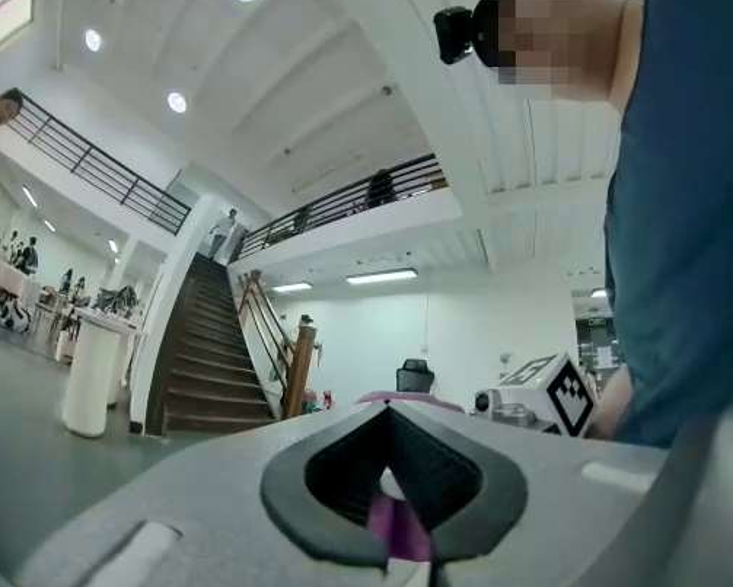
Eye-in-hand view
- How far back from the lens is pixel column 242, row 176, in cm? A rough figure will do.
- 564 centimeters.
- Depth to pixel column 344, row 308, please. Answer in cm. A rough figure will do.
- 415 centimeters.
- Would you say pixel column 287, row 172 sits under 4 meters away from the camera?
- No.
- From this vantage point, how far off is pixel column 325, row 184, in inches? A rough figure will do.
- 244 inches.
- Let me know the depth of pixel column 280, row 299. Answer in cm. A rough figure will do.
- 548 centimeters.
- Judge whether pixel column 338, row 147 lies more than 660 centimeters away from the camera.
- No.
